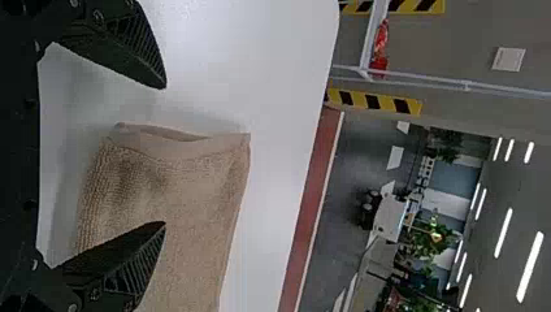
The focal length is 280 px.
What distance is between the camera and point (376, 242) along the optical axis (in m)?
6.945

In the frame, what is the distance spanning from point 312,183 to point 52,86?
2.694 m

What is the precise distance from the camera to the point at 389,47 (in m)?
1.848

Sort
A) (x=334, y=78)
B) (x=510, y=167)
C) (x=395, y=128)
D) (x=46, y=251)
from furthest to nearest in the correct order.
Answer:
(x=510, y=167) → (x=395, y=128) → (x=334, y=78) → (x=46, y=251)

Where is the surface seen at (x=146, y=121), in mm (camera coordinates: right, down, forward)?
(-97, -25, 211)

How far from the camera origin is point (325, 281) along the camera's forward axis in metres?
4.094

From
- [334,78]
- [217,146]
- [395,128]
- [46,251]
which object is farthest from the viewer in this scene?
[395,128]

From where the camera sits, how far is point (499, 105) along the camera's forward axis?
5.096 feet

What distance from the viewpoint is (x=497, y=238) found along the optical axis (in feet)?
23.296

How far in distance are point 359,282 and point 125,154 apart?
7.044 metres

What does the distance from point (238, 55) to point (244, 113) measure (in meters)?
0.061

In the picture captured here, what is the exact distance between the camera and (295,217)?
471 mm

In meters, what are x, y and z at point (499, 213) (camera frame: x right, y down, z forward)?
(6.014, 1.586, 7.478)

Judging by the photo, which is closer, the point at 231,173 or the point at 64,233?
the point at 64,233

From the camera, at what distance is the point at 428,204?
42.091 feet

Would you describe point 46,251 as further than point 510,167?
No

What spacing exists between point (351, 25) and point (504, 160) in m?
9.364

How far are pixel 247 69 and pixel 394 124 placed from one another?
6094 millimetres

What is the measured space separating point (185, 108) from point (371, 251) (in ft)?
23.587

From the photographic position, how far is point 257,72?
1.007ft

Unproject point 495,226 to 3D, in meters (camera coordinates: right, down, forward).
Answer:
(5.918, 1.938, 7.488)

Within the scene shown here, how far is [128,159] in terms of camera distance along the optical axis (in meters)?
0.179

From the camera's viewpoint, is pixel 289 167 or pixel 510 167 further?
pixel 510 167
